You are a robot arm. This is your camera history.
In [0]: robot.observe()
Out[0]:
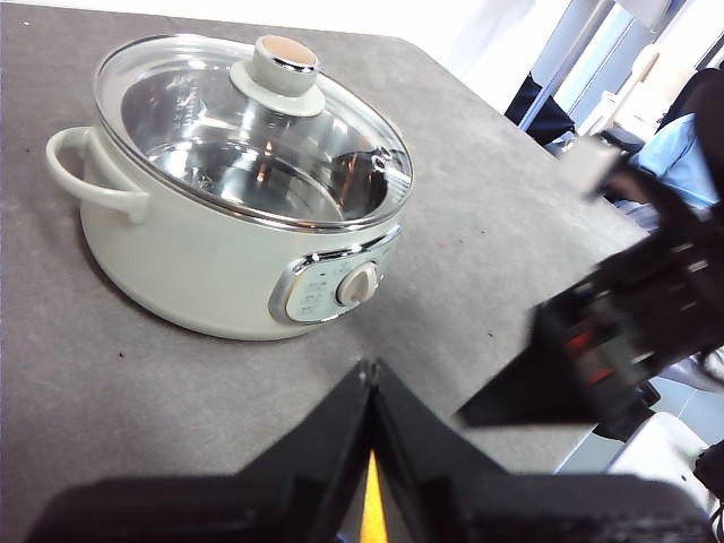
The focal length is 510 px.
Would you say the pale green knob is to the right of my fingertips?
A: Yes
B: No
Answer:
B
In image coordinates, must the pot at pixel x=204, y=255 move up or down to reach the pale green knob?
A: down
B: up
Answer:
B
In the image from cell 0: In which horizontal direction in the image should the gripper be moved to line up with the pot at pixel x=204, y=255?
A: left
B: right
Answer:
A
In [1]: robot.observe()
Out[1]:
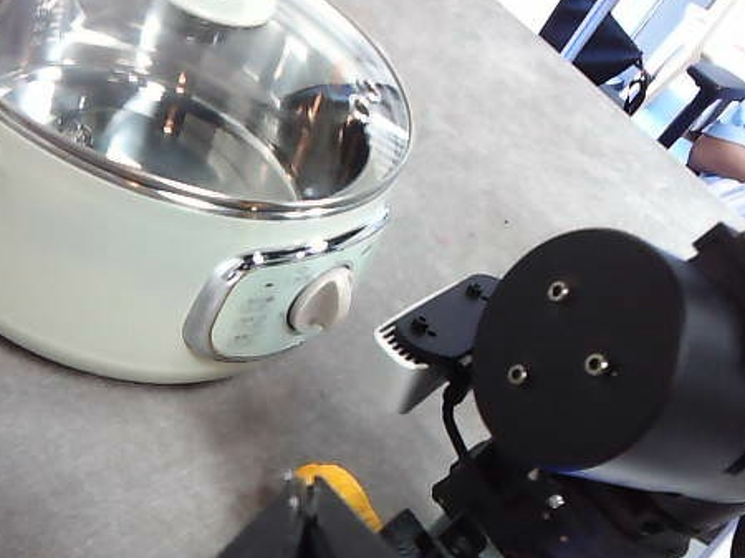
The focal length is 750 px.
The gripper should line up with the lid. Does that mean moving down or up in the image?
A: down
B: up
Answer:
B
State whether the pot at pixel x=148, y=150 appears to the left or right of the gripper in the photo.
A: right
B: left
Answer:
B
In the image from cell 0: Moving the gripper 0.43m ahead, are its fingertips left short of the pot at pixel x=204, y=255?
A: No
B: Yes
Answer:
A
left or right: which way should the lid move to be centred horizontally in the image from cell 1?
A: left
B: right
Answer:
B
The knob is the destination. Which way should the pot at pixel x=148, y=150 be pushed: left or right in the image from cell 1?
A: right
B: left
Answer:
A
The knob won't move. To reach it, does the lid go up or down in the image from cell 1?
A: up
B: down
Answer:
B
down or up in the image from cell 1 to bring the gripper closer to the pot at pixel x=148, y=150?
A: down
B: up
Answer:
B
